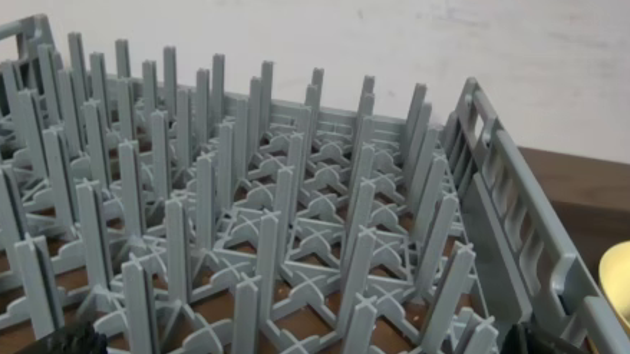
* **the spot at (75, 285)/the spot at (231, 158) farther from lens:** the spot at (231, 158)
* **distance camera to the spot at (609, 258):** 38.5 centimeters
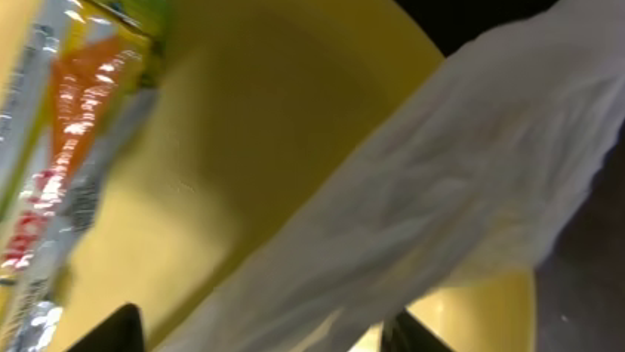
* **distance camera to the spot at (248, 249):** 12.2 centimeters
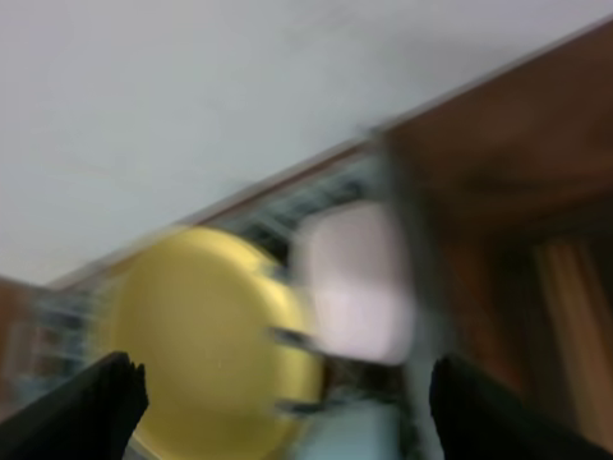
* **distance camera to the spot at (250, 194):** 51.1 centimeters
